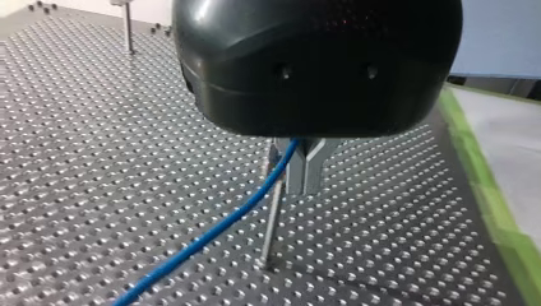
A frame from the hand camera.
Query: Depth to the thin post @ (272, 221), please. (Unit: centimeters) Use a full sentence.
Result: From the lens, the thin post @ (272, 221) is about 32.8 cm away.
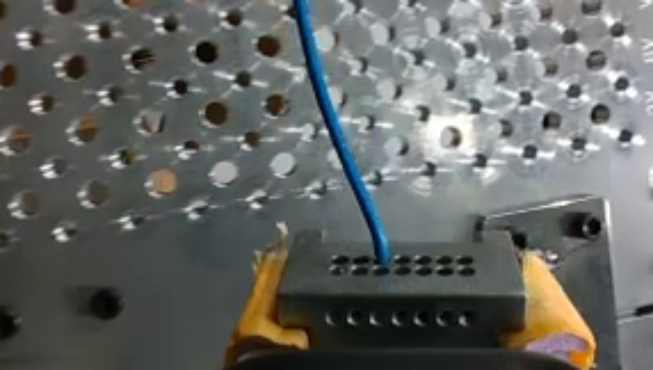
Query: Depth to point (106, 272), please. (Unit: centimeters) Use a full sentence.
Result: From the lens, point (106, 272) is about 23.0 cm away.
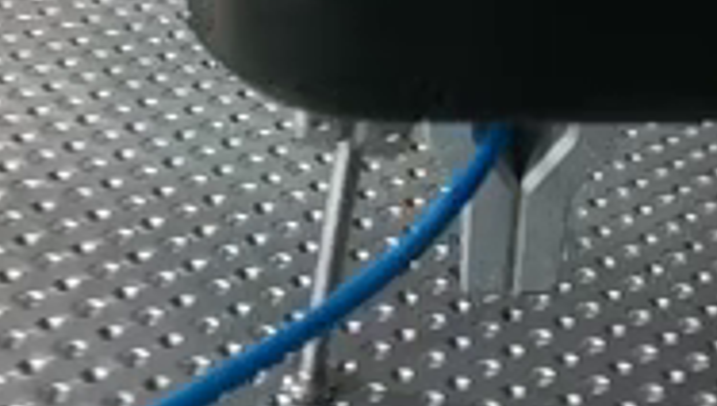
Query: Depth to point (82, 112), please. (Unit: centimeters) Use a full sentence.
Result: From the lens, point (82, 112) is about 49.8 cm away.
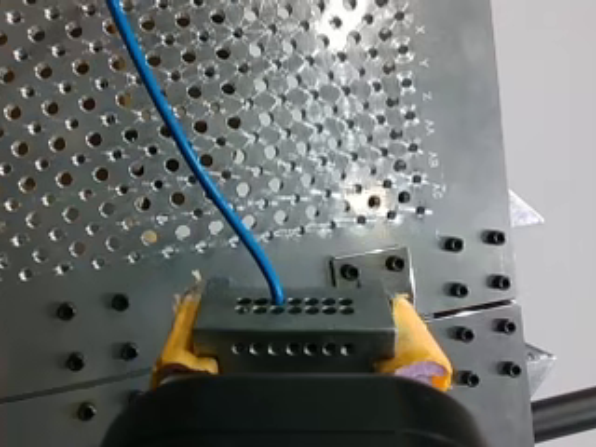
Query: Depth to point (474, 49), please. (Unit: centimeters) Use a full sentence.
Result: From the lens, point (474, 49) is about 36.1 cm away.
